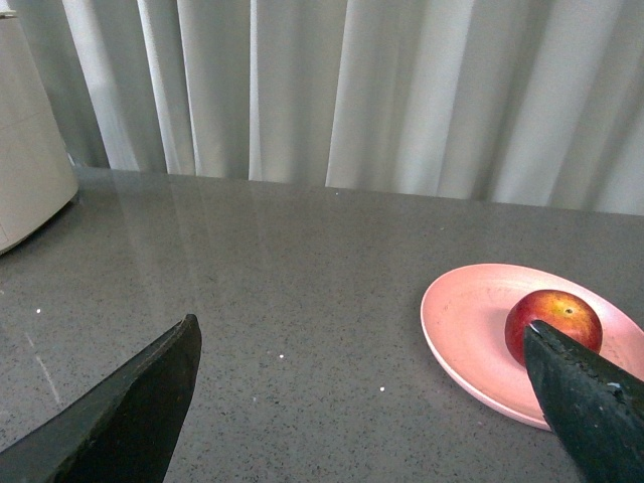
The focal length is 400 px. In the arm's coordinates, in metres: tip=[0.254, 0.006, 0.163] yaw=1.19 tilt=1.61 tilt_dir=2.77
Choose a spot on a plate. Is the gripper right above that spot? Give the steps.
Plate: pixel (468, 326)
Going straight down, the gripper lands: below the picture
Gap right in the picture ≈ 0.160 m
Gap up in the picture ≈ 0.272 m
Picture right, in the arm's axes = (cos(yaw), sin(yaw)) = (cos(1.19), sin(1.19)) = (0.372, 0.928)
Picture up, in the arm's axes = (-sin(yaw), cos(yaw)) = (-0.928, 0.372)
Move = gap right * picture right + gap up * picture up = 0.160 * (0.372, 0.928) + 0.272 * (-0.928, 0.372) = (-0.193, 0.250) m
Goal = tip + move = (0.254, 0.006) + (-0.193, 0.250) = (0.061, 0.256) m
Distance to move = sqrt((-0.193)^2 + 0.250^2) = 0.316 m
Lined up (within 0.02 m)? 0.316 >= 0.02, so no
